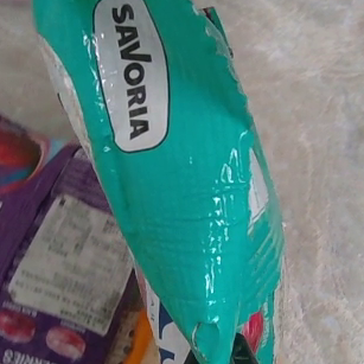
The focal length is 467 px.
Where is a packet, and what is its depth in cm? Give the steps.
Pixel: (158, 175)
Endpoints: (95, 168), (249, 111)
Apparent span = sqrt((249 - 95)^2 + (168 - 111)^2) = 164 px
True span ≈ 2.9 cm
Depth = focal length * true span / apparent span = 467 * 2.9 / 164 = 8.3 cm
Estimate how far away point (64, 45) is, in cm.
8.0
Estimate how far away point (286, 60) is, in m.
0.31
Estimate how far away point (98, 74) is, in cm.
7.9
